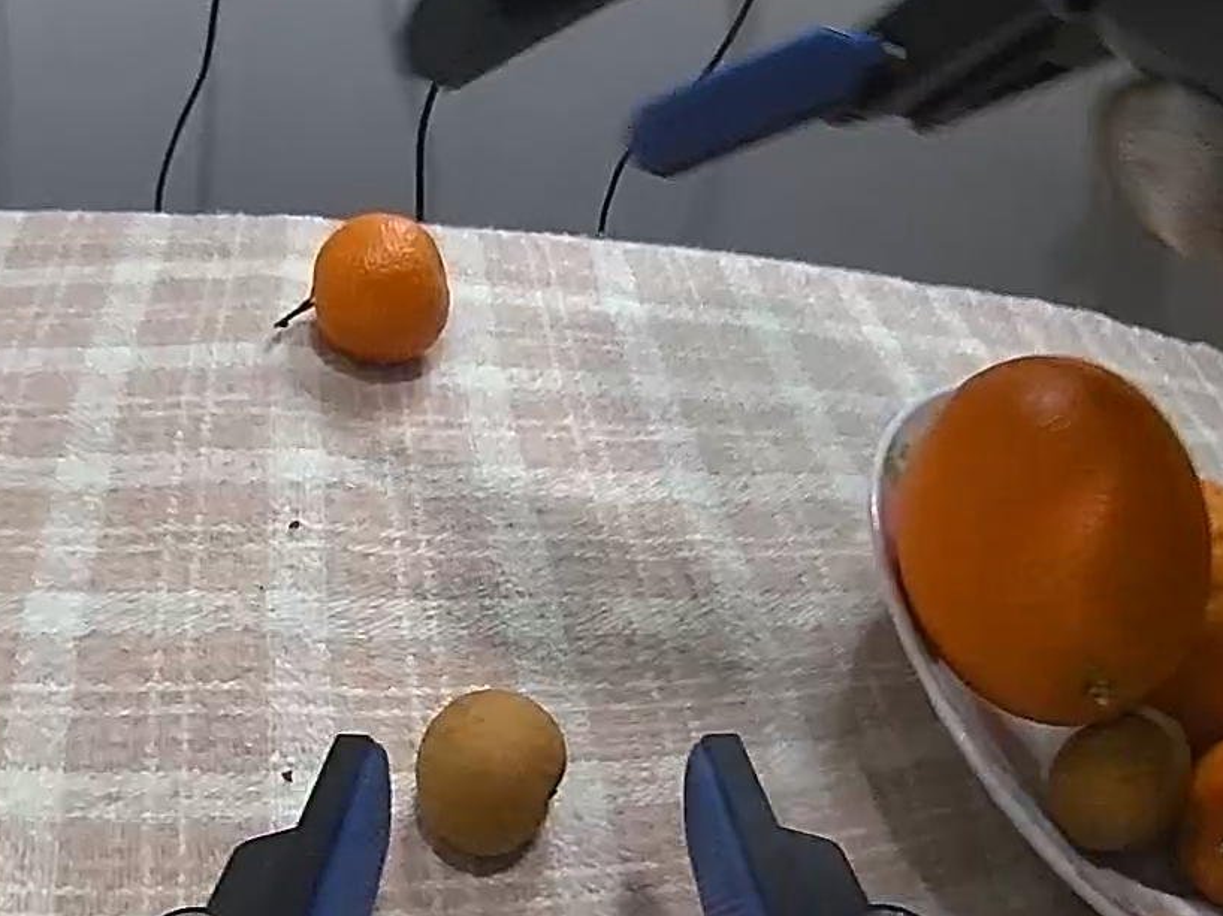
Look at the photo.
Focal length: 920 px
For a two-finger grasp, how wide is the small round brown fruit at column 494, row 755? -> approx. 23 millimetres
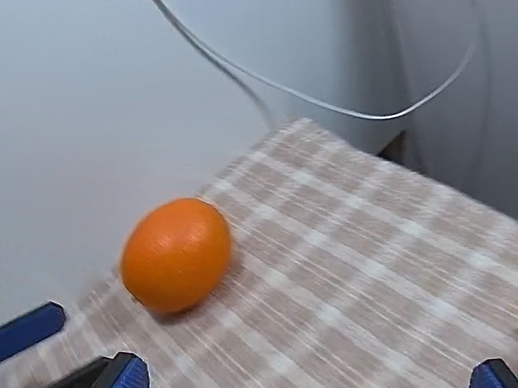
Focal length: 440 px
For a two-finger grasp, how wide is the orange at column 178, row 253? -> approx. 74 millimetres
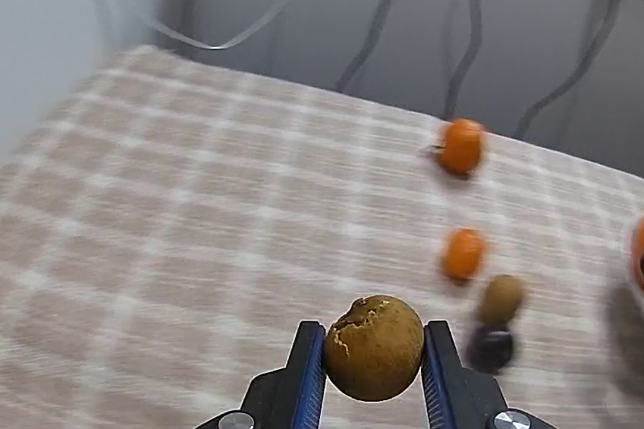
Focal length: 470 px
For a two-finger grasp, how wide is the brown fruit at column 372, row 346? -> approx. 24 millimetres
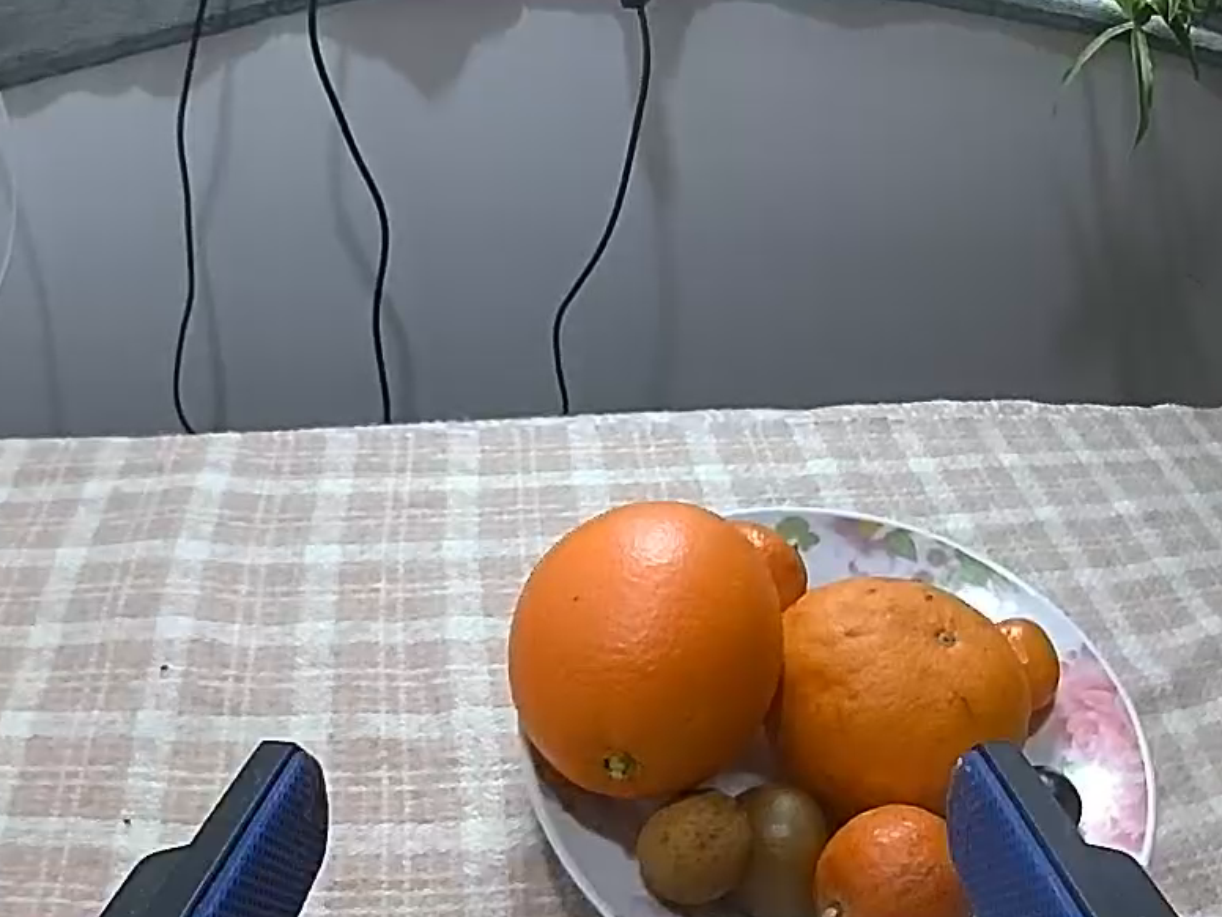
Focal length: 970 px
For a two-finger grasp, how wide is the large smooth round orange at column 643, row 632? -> approx. 62 millimetres
